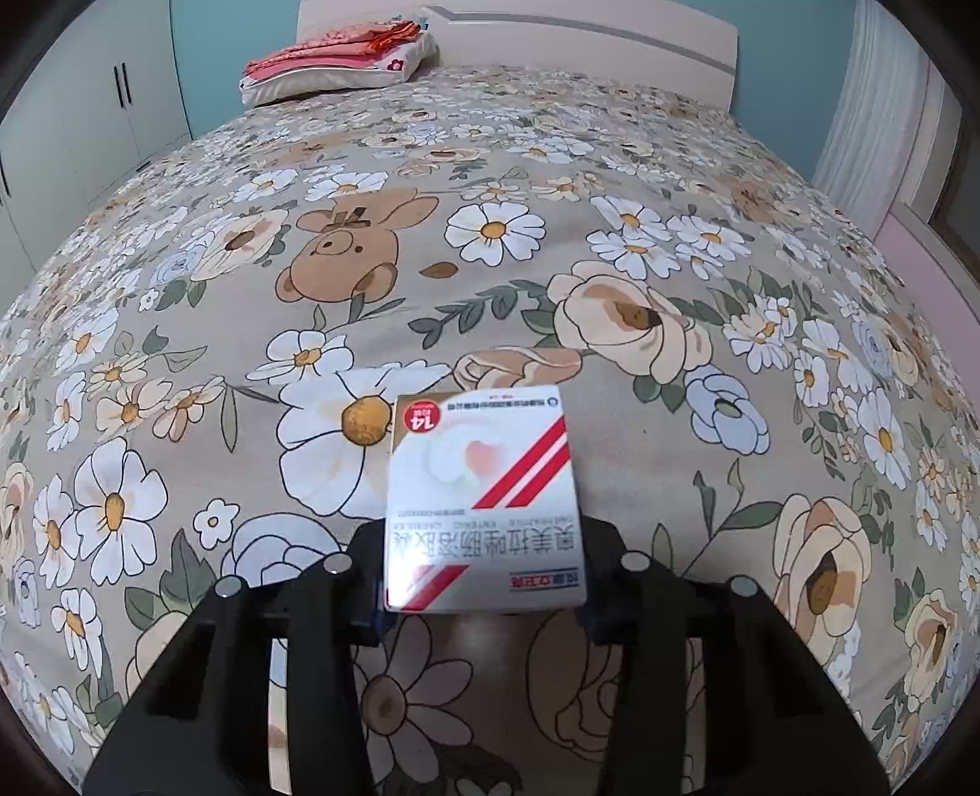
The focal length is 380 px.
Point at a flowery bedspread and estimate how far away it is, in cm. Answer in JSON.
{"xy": [206, 363], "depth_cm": 15.7}
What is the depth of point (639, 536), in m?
0.116
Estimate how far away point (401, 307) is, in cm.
18.1
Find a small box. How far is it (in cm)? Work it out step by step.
Position in the image: (481, 526)
Edge pixels: (387, 507), (575, 495)
Apparent size = √((575 - 387)² + (507 - 495)²) = 188 px
Real size ≈ 4.3 cm
Distance = focal length · real size / apparent size = 380 · 4.3 / 188 = 8.7 cm
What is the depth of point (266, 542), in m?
0.110
